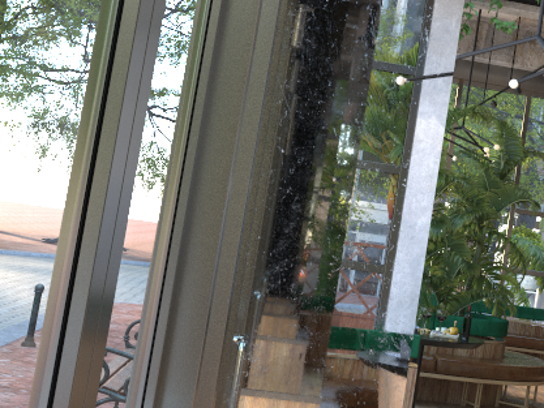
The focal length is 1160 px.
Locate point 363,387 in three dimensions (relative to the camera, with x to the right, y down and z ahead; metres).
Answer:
(0.19, 0.38, 2.43)

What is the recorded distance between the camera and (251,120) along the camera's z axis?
238 centimetres

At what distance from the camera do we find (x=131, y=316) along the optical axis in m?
1.29

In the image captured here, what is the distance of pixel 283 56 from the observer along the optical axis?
8.02ft

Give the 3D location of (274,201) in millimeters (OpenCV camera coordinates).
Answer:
(7, -6, 2441)

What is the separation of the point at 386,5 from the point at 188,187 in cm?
101

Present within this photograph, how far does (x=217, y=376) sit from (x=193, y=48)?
1054 millimetres

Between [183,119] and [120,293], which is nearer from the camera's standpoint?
[120,293]

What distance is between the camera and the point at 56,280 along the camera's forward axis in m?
0.83

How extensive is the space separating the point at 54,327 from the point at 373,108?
1.65 m

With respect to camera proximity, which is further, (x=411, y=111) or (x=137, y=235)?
(x=411, y=111)

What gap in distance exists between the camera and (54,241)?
0.80 metres

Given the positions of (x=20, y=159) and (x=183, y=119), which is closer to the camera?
(x=20, y=159)

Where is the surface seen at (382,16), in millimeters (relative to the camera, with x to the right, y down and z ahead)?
(230, -397, 2445)

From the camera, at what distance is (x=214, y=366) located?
2.37 meters

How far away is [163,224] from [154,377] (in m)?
0.23

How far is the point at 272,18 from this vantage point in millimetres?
2381

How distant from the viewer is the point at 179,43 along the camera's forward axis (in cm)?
130

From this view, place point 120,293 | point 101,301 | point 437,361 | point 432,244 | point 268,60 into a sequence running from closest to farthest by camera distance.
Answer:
point 101,301 < point 120,293 < point 268,60 < point 437,361 < point 432,244

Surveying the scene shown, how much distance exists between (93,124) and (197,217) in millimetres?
787

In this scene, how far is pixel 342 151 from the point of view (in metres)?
2.44

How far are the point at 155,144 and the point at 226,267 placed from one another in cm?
114

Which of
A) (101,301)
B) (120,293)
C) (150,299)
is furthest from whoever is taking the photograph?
(150,299)
